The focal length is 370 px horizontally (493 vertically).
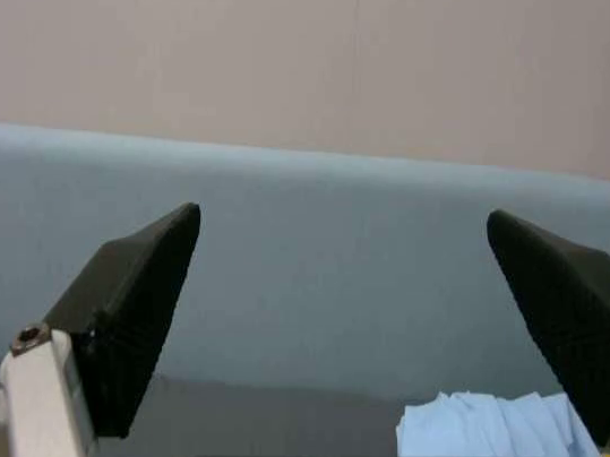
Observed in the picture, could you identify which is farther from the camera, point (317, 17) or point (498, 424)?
point (317, 17)

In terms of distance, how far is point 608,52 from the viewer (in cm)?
78.9

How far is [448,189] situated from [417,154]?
13.2 cm

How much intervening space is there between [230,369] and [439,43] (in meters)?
0.69

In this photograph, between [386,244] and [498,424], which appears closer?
[498,424]

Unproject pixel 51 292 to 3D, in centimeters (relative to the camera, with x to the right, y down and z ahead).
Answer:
(-53.1, 10.0, 77.6)

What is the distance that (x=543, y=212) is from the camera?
727mm

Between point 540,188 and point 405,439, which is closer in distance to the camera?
point 405,439

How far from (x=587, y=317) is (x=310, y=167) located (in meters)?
0.67

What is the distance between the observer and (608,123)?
32.06 inches

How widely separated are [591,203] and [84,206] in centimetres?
103.2

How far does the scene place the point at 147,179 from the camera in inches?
29.34

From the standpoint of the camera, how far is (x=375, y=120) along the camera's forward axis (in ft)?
2.73

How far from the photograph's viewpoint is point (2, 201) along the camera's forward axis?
0.76 meters

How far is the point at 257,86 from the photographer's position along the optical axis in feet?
2.72

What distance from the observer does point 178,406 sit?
0.66 m

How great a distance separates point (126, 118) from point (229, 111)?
0.788ft

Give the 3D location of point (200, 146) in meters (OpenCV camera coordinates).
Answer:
(-0.220, -0.130, 0.777)

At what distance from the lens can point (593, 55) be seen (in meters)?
0.79

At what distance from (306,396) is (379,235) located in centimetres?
28.2

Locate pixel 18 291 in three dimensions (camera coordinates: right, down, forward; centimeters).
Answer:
(-60.2, 9.9, 77.8)
